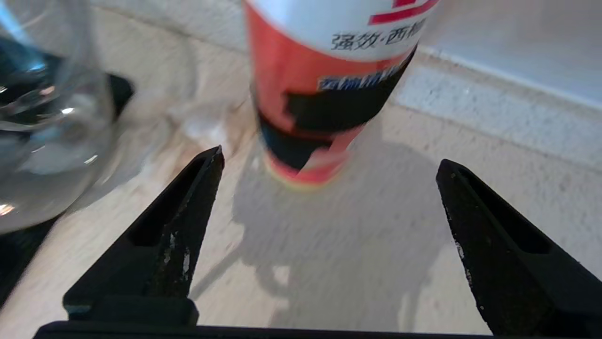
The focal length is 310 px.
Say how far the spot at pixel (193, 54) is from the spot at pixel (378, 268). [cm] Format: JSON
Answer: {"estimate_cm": 20.9}
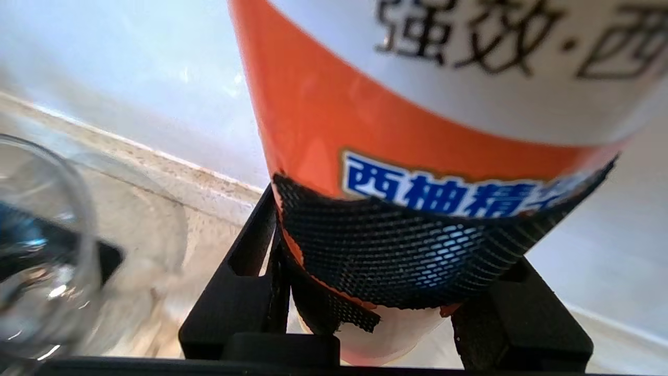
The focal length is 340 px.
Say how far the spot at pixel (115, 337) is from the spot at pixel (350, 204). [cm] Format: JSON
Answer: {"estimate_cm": 25.3}
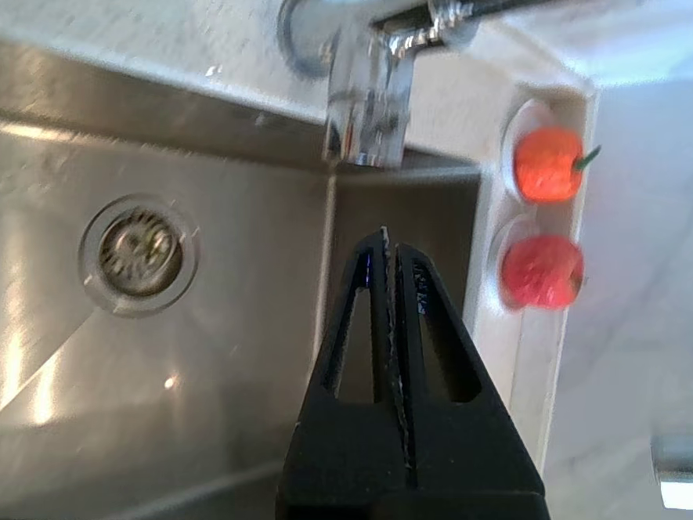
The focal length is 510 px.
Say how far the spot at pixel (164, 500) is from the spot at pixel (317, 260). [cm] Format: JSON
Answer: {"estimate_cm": 32.4}
